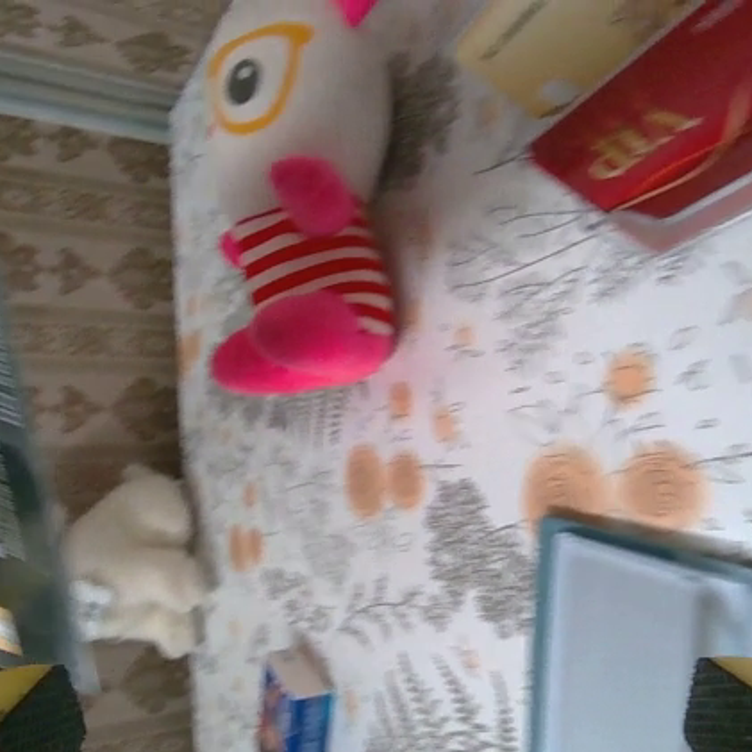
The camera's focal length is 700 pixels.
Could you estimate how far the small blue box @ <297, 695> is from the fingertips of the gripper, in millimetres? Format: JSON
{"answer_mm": 343}
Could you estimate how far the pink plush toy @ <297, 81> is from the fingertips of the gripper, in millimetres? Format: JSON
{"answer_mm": 276}
